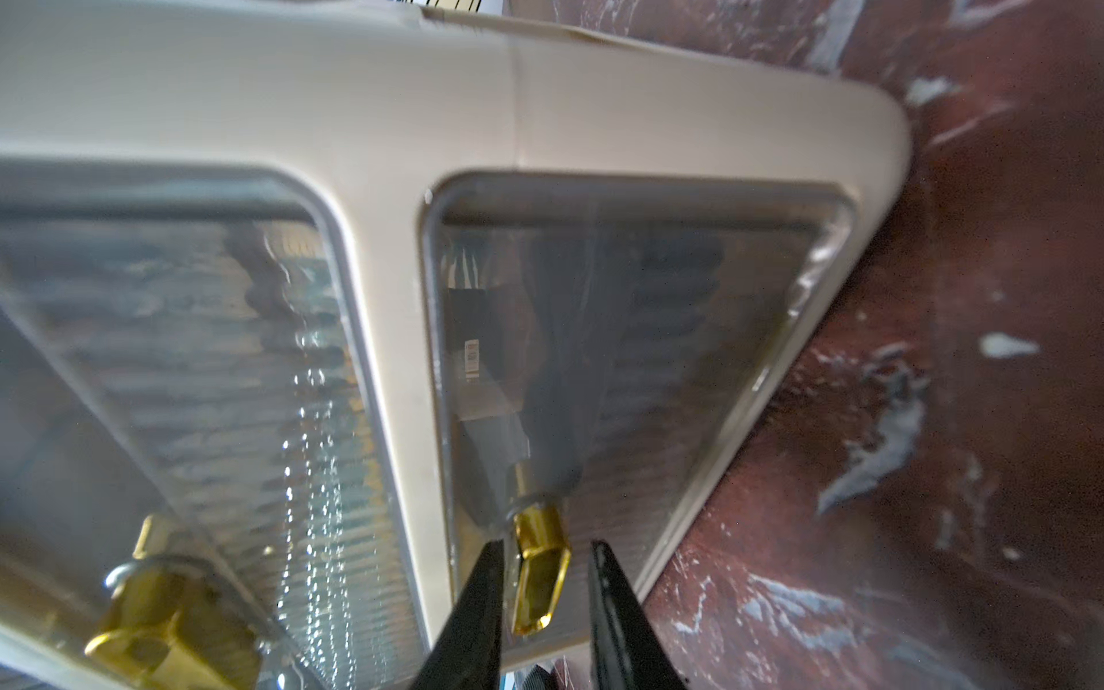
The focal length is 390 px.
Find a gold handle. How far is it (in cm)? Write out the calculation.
Position in the image: (539, 574)
Opposite edges: (518, 568), (567, 569)
Size in pixels = sqrt((567 - 518)^2 + (569 - 568)^2) = 49 px
Actual size: about 1.2 cm
Distance = focal length * actual size / size in pixels = 390 * 1.2 / 49 = 9.6 cm
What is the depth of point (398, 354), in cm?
6.1
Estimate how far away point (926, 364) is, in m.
0.07
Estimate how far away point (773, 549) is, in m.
0.10
